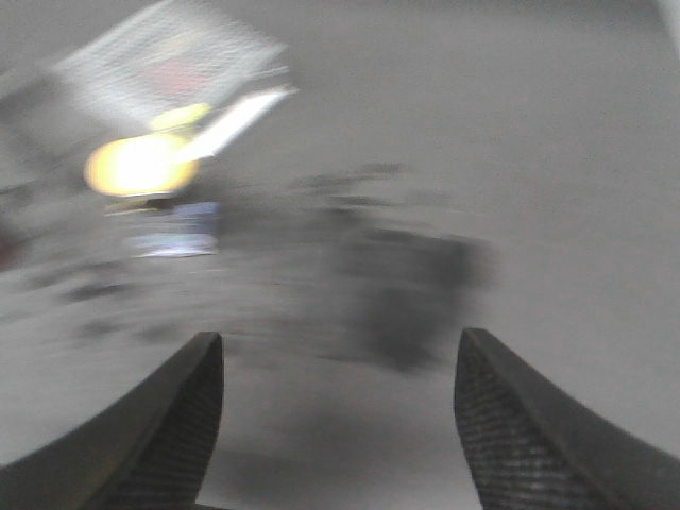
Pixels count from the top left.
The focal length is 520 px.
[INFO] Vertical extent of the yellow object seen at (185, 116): 39mm
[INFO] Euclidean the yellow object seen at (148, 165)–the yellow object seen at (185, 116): 81mm
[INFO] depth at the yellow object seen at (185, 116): 347mm
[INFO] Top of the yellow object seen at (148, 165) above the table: 76mm
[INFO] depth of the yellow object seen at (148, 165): 277mm
